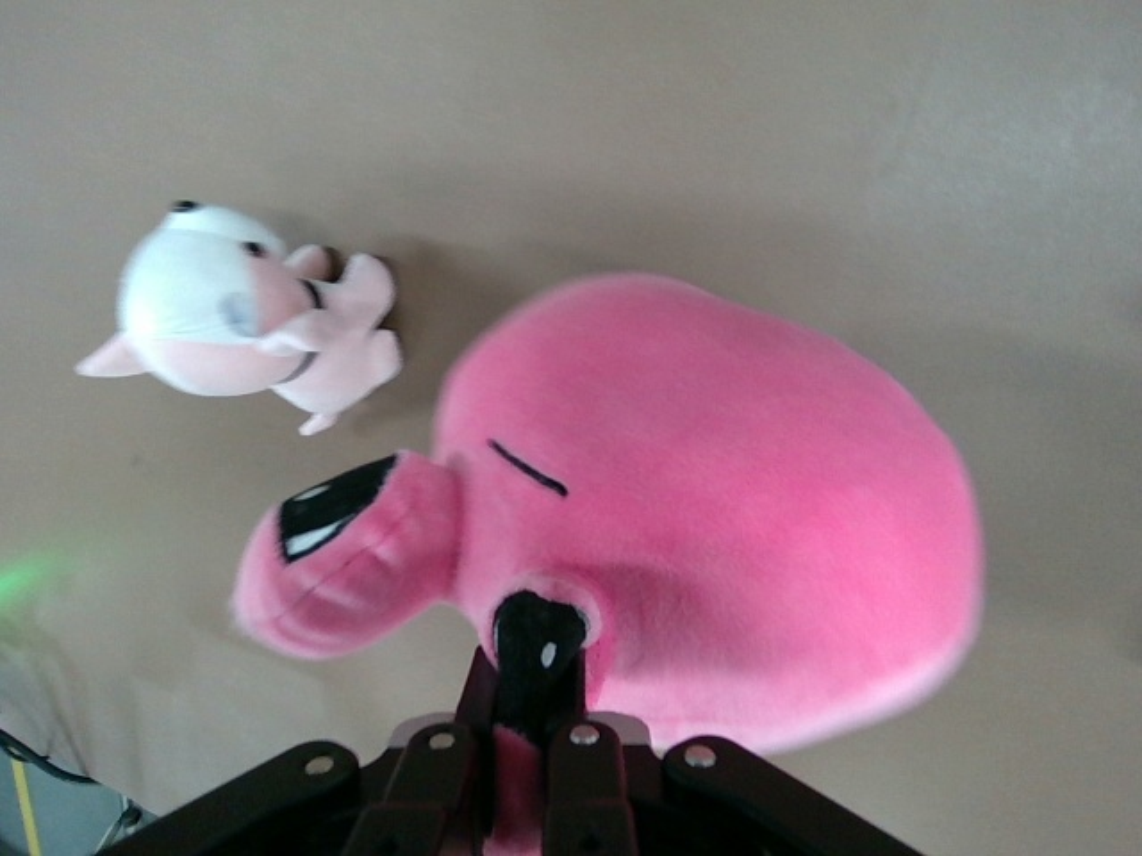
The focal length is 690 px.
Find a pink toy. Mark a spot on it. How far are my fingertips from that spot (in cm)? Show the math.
Where the fingertips would meet: at (529, 682), depth ≈ 16.4 cm
Pink toy: at (223, 316), depth ≈ 37.9 cm
Forward = object depth - fingertip depth = 37.9 - 16.4 = 21.5 cm
Right of the fingertips ≈ -18.3 cm
Down from the fingertips ≈ -12.3 cm
Straight-line distance = √(forward² + right² + down²) = √(21.5² + (-18.3)² + (-12.3)²) = 30.8 cm
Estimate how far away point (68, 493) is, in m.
0.723
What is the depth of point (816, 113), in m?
0.387
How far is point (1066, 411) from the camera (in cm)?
39.3
